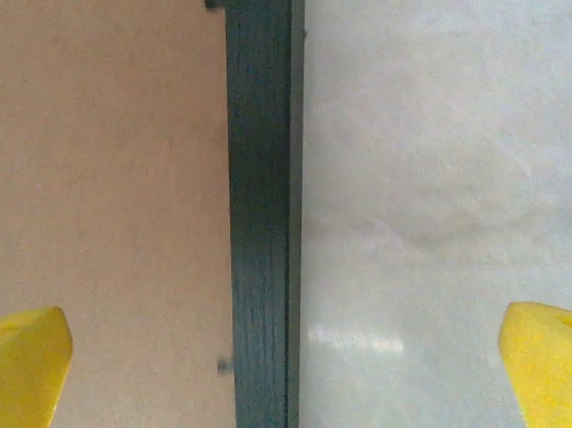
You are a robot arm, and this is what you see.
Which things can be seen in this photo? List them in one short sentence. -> There is a plain brown surface, a long black strip, a pale grey surface and two yellow gripper fingertips.
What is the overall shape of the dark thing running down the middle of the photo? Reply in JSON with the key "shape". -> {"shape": "long straight strip"}
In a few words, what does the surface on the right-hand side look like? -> Pale grey, slightly shiny surface
distance from fingertips to the black rail at (259, 176)? Answer in a sentence. -> I'd put it at 5.3 cm.
